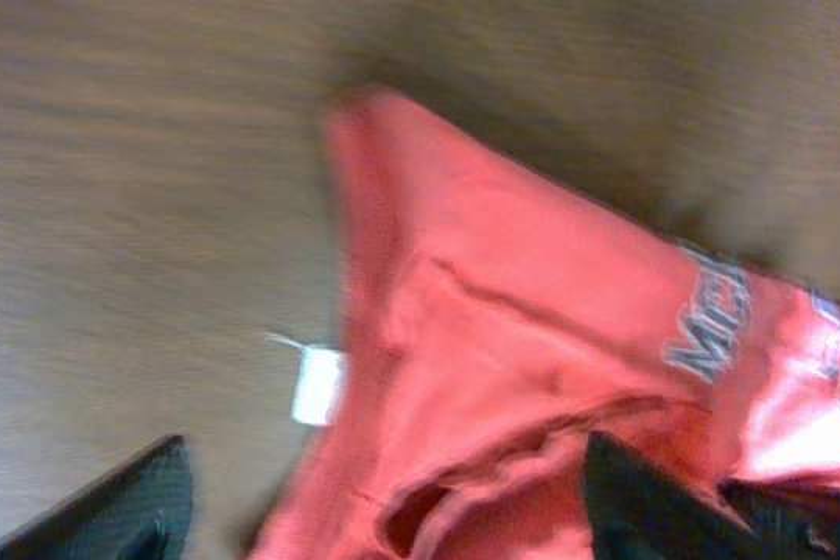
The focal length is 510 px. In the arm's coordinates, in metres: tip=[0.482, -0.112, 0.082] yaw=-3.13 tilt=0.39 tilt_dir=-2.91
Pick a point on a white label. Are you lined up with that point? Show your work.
White label: at (321, 367)
Going straight down, the gripper lands at: (293, 291)
Error right in the picture ≈ 0.009 m
Error up in the picture ≈ -0.032 m
Picture right, in the arm's axes = (cos(yaw), sin(yaw)) = (cos(-3.13), sin(-3.13)) = (-1.000, -0.012)
Picture up, in the arm's axes = (-sin(yaw), cos(yaw)) = (0.012, -1.000)
Move = error right · picture right + error up · picture up = 0.009 · (-1.000, -0.012) + (-0.032) · (0.012, -1.000) = (-0.009, 0.032) m
Target = tip + move = (0.482, -0.112) + (-0.009, 0.032) = (0.473, -0.080) m
Length of the move = √((-0.009)² + 0.032²) = 0.033 m
Lined up (within 0.02 m)? 0.033 ≥ 0.02, so no
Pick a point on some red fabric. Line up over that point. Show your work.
Red fabric: at (521, 302)
Going straight down, the gripper lands at: (293, 291)
Error right in the picture ≈ 0.085 m
Error up in the picture ≈ -0.012 m
Picture right, in the arm's axes = (cos(yaw), sin(yaw)) = (cos(-3.13), sin(-3.13)) = (-1.000, -0.012)
Picture up, in the arm's axes = (-sin(yaw), cos(yaw)) = (0.012, -1.000)
Move = error right · picture right + error up · picture up = 0.085 · (-1.000, -0.012) + (-0.012) · (0.012, -1.000) = (-0.085, 0.011) m
Target = tip + move = (0.482, -0.112) + (-0.085, 0.011) = (0.397, -0.101) m
Length of the move = √((-0.085)² + 0.011²) = 0.086 m
Already lined up (within 0.02 m)? 0.086 ≥ 0.02, so no
